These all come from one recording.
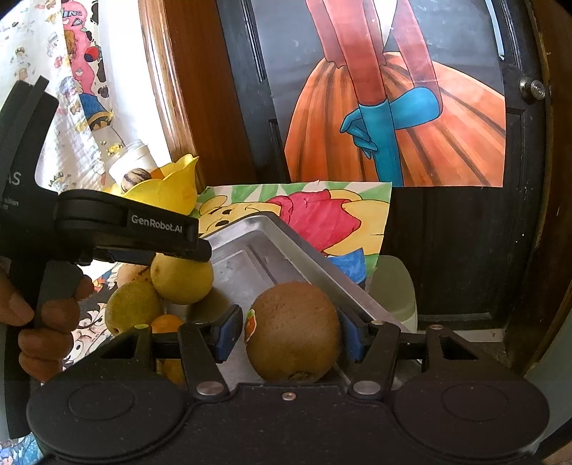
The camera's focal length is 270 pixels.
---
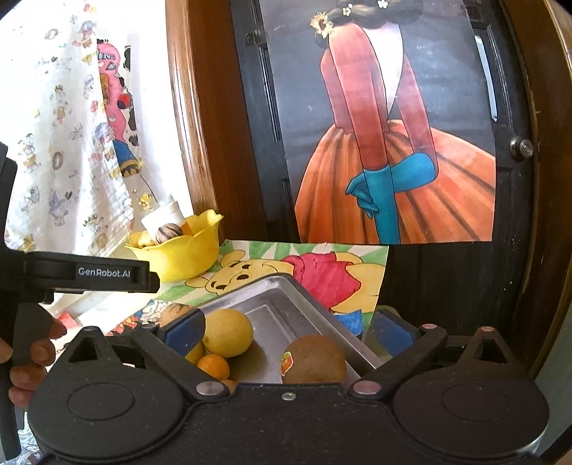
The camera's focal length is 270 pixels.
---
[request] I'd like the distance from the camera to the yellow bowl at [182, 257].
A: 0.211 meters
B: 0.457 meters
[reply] B
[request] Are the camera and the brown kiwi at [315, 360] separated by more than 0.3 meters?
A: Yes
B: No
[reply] B
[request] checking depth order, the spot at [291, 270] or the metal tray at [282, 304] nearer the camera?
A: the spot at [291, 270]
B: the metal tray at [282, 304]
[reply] B
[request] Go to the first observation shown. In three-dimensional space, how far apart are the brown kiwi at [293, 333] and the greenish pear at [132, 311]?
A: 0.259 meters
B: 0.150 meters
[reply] B
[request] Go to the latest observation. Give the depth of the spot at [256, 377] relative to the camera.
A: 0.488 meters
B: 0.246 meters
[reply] B
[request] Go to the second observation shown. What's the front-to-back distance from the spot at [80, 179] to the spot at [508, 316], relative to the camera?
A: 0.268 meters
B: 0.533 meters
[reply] A
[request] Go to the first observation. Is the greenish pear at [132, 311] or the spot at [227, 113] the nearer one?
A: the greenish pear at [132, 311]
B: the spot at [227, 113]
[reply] A
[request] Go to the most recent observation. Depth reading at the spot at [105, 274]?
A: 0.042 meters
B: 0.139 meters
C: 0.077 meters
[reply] B
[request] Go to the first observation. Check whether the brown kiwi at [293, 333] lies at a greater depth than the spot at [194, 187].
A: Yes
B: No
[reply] B
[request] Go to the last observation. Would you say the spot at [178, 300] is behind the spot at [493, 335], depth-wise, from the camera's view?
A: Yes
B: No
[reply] A
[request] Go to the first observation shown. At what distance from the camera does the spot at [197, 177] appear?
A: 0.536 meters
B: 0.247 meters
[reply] A
